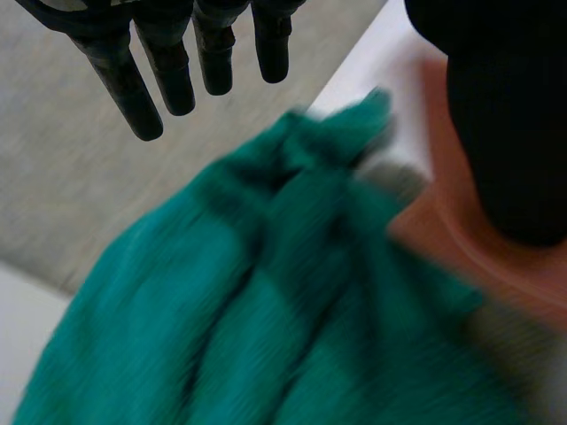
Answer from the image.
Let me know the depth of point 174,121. About 49.1 cm.
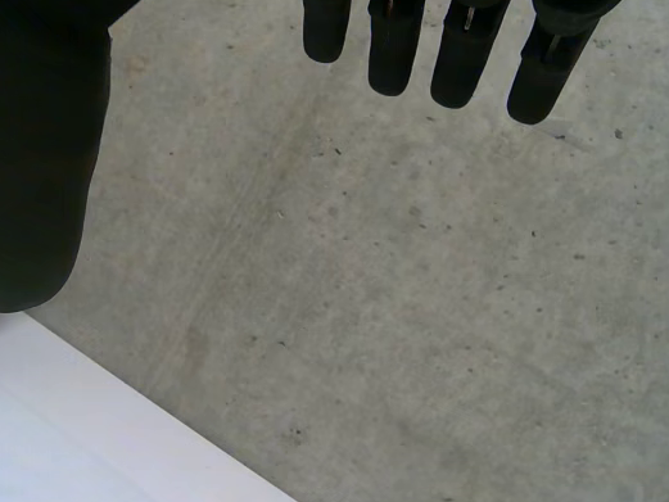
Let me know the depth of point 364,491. About 64.3 cm.
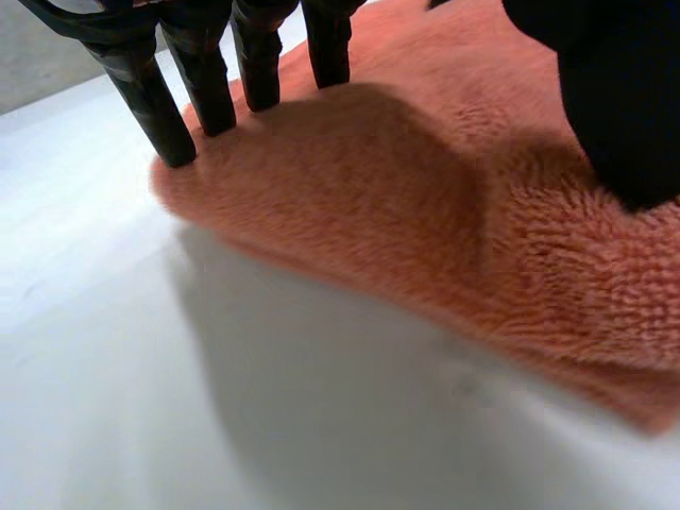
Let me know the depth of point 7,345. About 16.7 cm.
